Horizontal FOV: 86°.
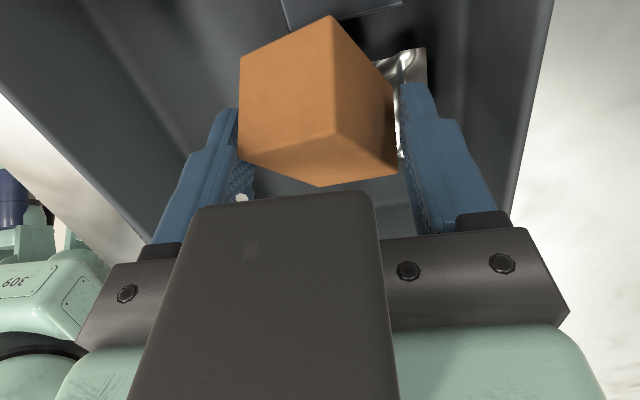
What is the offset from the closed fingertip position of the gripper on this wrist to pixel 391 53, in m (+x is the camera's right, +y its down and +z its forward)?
(0.035, -0.039, 0.018)

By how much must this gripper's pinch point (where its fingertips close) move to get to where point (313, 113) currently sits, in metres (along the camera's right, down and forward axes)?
(-0.003, 0.005, -0.038)

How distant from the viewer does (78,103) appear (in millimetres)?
146

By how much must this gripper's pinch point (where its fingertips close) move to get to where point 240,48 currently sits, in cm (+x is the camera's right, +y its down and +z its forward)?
(-4.1, -4.1, 1.7)

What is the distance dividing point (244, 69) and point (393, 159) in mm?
74

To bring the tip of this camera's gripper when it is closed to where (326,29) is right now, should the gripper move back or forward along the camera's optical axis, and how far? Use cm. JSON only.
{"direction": "back", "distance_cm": 3.5}

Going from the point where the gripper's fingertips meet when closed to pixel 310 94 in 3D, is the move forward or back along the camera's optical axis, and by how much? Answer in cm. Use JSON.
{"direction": "back", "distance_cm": 3.6}

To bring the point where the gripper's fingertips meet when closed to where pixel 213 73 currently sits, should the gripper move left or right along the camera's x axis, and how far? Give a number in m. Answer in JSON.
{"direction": "left", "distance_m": 0.057}

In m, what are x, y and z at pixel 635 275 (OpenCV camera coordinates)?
(0.294, 0.070, 0.321)

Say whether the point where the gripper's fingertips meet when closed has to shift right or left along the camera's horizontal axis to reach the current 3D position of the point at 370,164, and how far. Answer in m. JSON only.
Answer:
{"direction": "right", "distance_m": 0.020}

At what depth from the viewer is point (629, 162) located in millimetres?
226

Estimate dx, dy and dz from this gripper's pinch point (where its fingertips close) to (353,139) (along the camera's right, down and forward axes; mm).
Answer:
(11, 13, -33)

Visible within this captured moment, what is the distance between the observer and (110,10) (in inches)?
6.29

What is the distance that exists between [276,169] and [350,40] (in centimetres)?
5.9

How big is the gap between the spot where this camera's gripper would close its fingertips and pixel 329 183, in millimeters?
33

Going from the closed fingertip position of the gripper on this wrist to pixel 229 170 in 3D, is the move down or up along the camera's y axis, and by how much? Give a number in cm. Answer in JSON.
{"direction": "down", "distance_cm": 2.4}

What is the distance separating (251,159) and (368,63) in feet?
0.207

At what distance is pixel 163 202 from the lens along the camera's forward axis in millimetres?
190

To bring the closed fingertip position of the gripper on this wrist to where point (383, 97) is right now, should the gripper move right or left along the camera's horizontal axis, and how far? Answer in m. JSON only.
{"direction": "right", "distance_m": 0.027}

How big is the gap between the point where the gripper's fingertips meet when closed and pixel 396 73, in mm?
49
